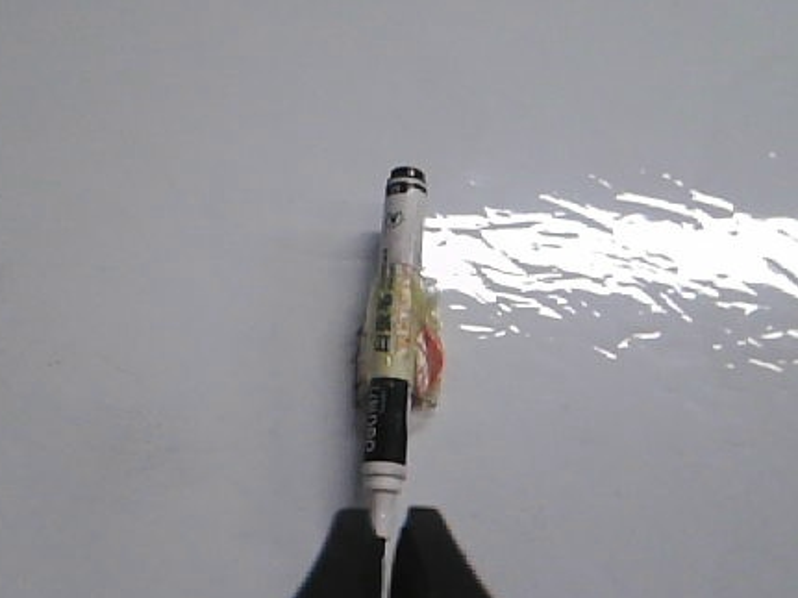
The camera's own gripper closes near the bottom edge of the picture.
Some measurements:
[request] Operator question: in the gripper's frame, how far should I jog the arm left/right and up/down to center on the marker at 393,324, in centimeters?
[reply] Aligning the claw with the marker at 393,324 in the gripper frame takes 0.5 cm right and 3.8 cm down.
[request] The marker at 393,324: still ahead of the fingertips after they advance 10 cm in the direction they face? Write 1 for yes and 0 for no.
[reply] 1
